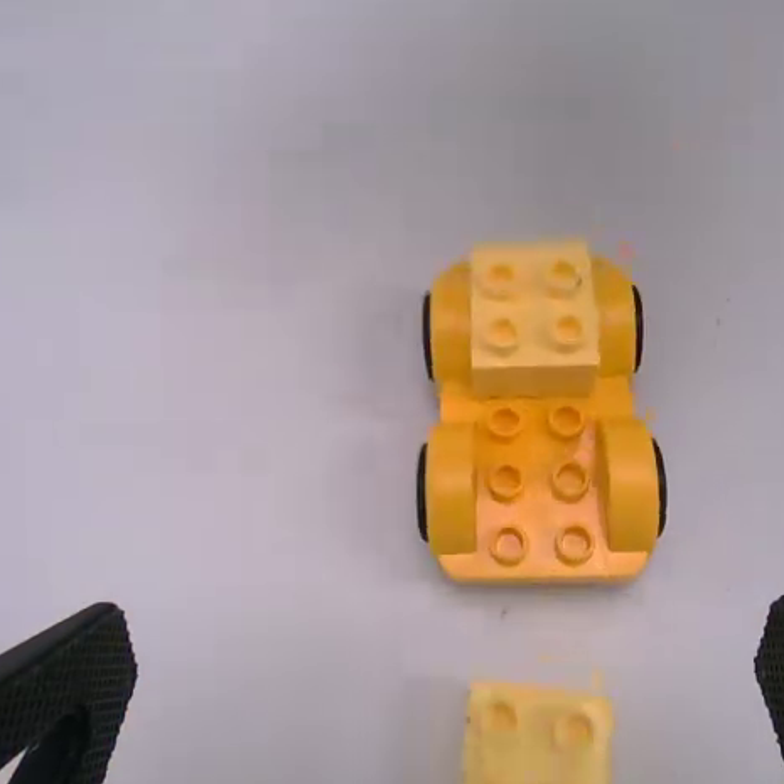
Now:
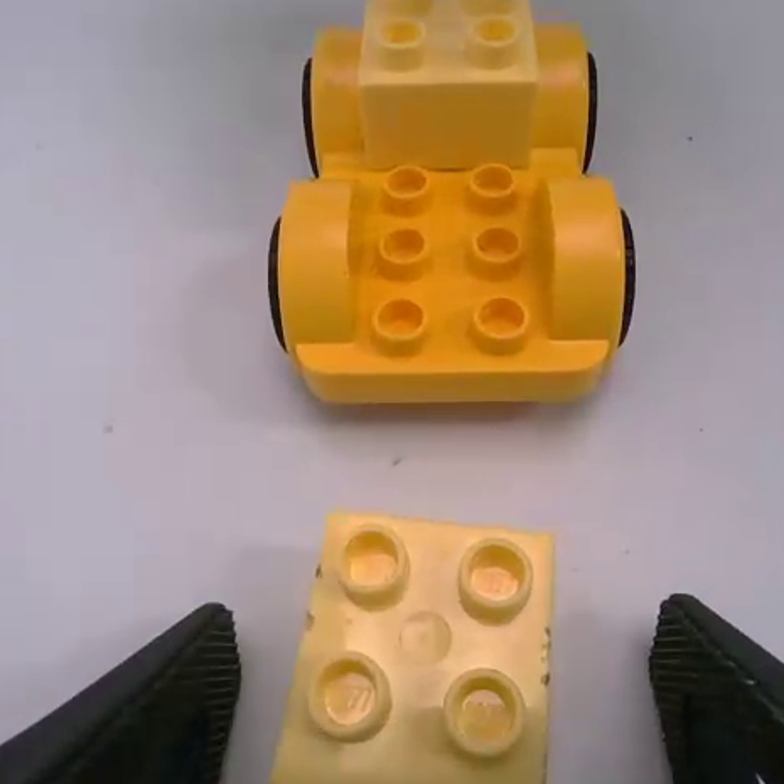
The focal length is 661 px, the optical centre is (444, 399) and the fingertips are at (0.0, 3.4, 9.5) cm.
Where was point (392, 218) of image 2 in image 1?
[495, 446]
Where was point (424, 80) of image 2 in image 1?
[518, 363]
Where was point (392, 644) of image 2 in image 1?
[517, 777]
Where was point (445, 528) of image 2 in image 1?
[544, 699]
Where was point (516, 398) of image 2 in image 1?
[585, 584]
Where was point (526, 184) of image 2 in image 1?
[590, 413]
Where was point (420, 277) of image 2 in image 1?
[518, 500]
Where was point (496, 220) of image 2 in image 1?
[569, 451]
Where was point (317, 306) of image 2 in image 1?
[454, 532]
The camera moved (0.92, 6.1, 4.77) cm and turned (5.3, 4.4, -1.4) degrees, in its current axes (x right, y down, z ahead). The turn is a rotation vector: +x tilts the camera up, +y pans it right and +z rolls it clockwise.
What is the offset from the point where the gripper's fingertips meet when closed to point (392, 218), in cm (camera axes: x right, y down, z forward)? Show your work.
Same point in image 1: (495, 446)
Lens distortion: small
Corrected for the turn = (495, 446) rotated by (-5.3, -4.4, 1.4) degrees = (442, 508)
Shift in y = 508 - 218 = 290 px
Pixels from centre = 508 - 399 = 109 px
Depth = (focal length × move down - pixels from centre × move ahead) / shift = (661 × 6.1 - 109 × 4.77) / 290 = (4032.1 - 519.93) / 290 = 3512.17 / 290 = 12.1 cm
Right of the camera = (x - centre x) × depth / focal length = (392 - 444) × 12.1 / 661 = -1.0 cm
Down from the camera = (y - centre y) × depth / focal length = (218 - 399) × 12.1 / 661 = -3.3 cm
From the fingertips = (right, down, depth) - fingertips = (-1.0, -3.3, 12.1) - (0.0, 3.4, 9.5) = (-1.0, -6.7, 2.6) cm
Between the fingers? no
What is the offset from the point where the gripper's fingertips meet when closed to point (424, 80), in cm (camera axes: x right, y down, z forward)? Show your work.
Same point in image 1: (518, 363)
Lens distortion: small
Corrected for the turn = (518, 363) rotated by (-5.3, -4.4, 1.4) degrees = (467, 425)
Shift in y = 425 - 80 = 345 px
Pixels from centre = 425 - 399 = 26 px
Depth = (focal length × move down - pixels from centre × move ahead) / shift = (661 × 6.1 - 26 × 4.77) / 345 = (4032.1 - 124.02) / 345 = 3908.08 / 345 = 11.3 cm
Right of the camera = (x - centre x) × depth / focal length = (424 - 444) × 11.3 / 661 = -0.3 cm
Down from the camera = (y - centre y) × depth / focal length = (80 - 399) × 11.3 / 661 = -5.5 cm
From the fingertips = (right, down, depth) - fingertips = (-0.3, -5.5, 11.3) - (0.0, 3.4, 9.5) = (-0.3, -8.9, 1.8) cm
Between the fingers? no
